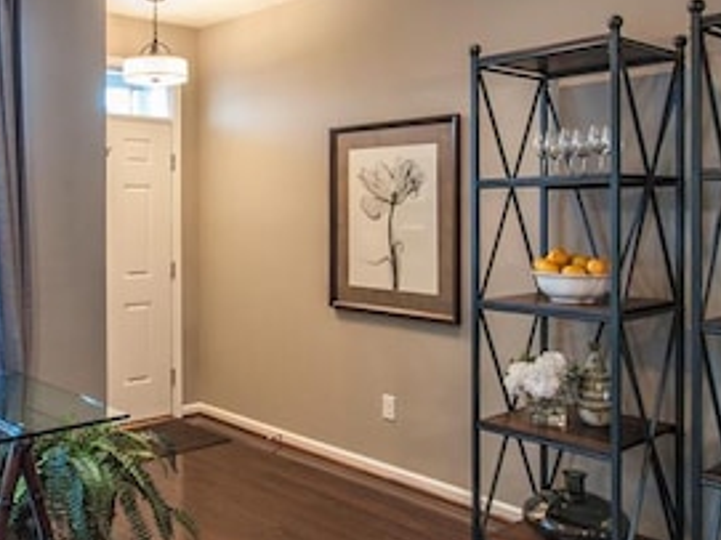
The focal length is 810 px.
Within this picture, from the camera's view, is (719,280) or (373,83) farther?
(373,83)

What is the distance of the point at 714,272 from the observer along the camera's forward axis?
3152 mm

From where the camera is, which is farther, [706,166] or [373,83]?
[373,83]

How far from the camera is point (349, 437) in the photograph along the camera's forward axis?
15.1 ft

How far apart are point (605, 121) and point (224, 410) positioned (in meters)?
3.13

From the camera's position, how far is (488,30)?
3.78 m

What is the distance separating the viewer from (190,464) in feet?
14.7

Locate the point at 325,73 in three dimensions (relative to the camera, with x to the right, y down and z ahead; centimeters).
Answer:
(-21, -113, 455)

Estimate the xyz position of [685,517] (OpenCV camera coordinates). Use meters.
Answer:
(1.19, 0.91, 3.33)

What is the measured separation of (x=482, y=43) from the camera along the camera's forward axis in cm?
379

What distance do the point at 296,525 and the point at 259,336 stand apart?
161 cm

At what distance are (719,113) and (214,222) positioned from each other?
10.6 feet

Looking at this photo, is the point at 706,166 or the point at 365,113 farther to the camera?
the point at 365,113

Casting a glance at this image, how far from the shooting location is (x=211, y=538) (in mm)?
3517

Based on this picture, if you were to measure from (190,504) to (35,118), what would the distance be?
1.94 metres

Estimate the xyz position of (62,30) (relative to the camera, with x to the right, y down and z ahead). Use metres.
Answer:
(-1.32, -1.06, 3.39)

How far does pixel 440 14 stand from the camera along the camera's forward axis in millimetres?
3964

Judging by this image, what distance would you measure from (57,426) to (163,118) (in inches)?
121

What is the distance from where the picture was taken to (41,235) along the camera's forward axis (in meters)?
3.38

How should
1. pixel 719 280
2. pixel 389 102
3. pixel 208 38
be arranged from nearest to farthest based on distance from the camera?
1. pixel 719 280
2. pixel 389 102
3. pixel 208 38

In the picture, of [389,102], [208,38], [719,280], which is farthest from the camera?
[208,38]

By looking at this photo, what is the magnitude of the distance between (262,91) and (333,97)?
0.64m

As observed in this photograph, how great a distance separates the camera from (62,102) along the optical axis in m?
3.40
